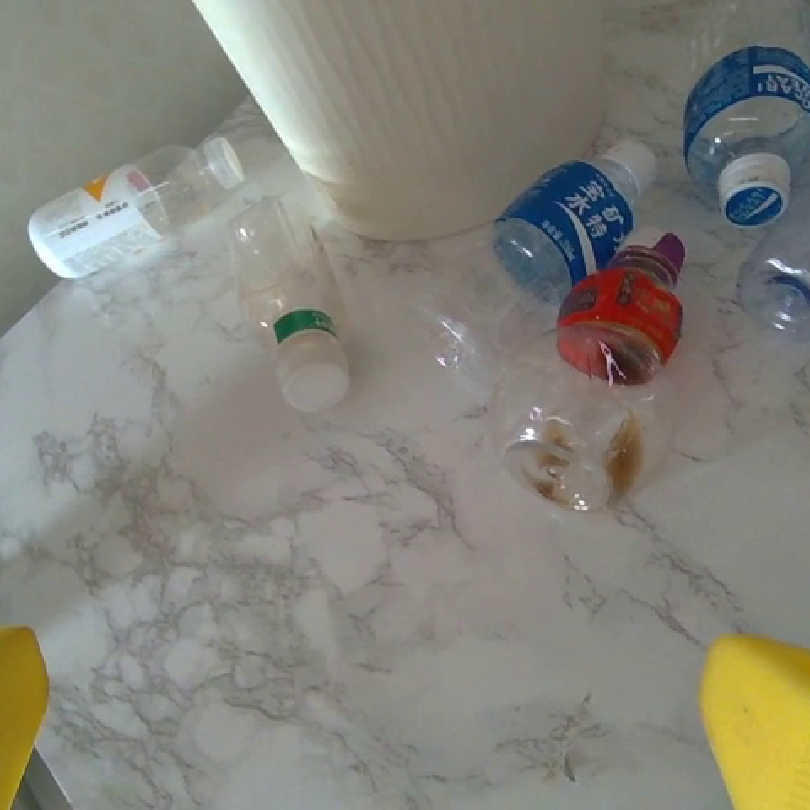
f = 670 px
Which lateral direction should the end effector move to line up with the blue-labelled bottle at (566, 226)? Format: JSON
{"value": "right"}

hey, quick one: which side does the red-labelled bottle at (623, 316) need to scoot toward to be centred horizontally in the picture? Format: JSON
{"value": "left"}

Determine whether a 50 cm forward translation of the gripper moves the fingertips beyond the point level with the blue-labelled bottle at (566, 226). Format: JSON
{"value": true}

